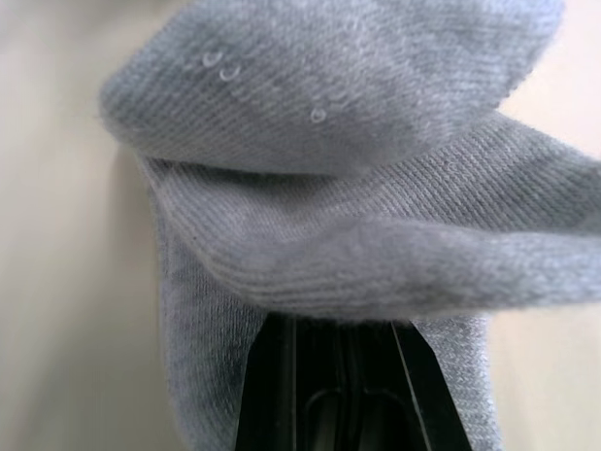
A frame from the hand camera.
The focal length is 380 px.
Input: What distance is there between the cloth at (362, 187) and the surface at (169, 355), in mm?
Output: Around 56 mm.
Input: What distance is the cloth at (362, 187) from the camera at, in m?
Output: Roughly 0.081 m.
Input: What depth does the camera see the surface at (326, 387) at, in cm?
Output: It's roughly 6.1 cm from the lens.
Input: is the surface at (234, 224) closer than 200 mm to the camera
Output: Yep
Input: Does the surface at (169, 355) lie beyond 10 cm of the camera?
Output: Nope
